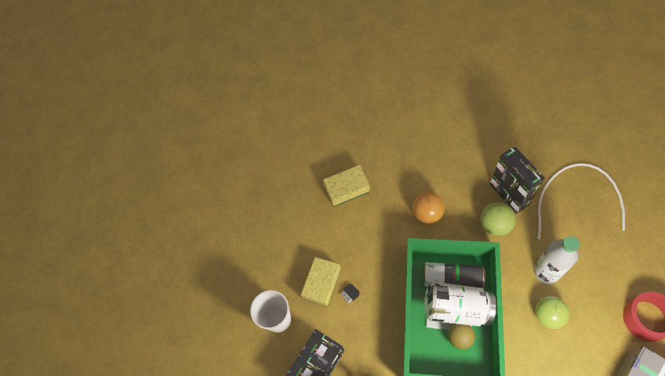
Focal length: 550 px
Next, the distance between the spot at column 404, row 172 and the plug near column 350, row 293. I need it in m. 0.3
Next, the distance between the spot at column 623, row 330 and the can near column 453, row 274. I need it in m. 0.4
Next, the distance between the ball near column 461, row 336 and the box near column 516, row 179. I need it in m. 0.4
Next, the distance between the spot at column 438, row 358 and the spot at column 623, row 230. I need it in m. 0.5
Next, the distance between the spot at column 349, row 302 and the spot at column 477, row 348. I need it in m. 0.3
how far away is the box near column 516, row 179 from the camera in this shot
I need it in m. 1.2
